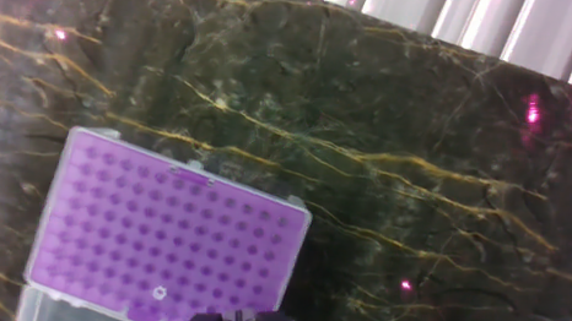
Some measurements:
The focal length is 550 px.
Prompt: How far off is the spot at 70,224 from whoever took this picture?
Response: 0.268 m

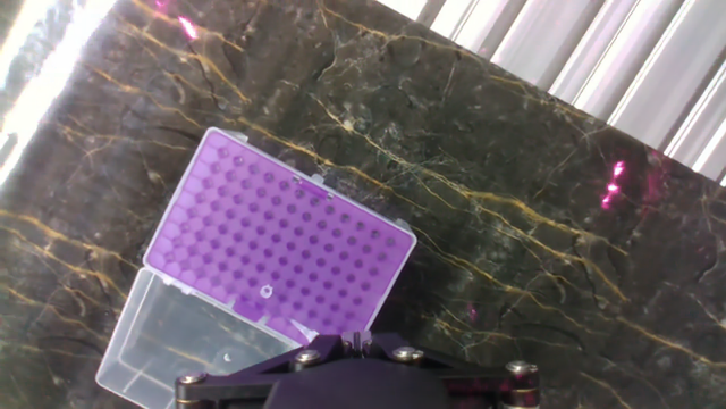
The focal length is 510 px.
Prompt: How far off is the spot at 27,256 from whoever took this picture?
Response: 0.320 m

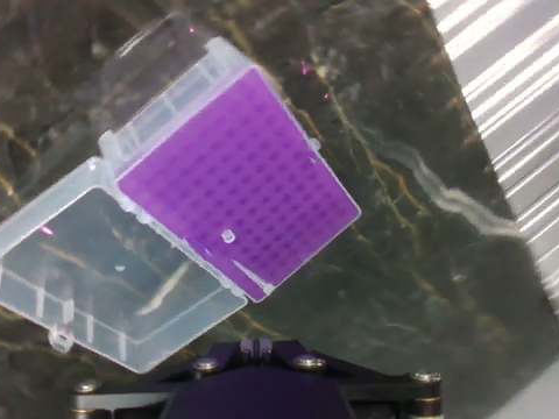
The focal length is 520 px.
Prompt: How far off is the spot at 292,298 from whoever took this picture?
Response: 0.391 m

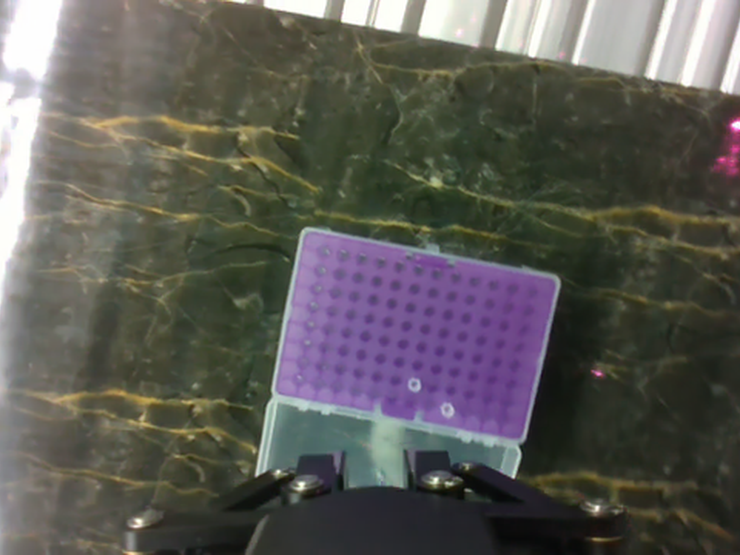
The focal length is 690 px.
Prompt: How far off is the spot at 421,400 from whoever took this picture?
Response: 0.329 m

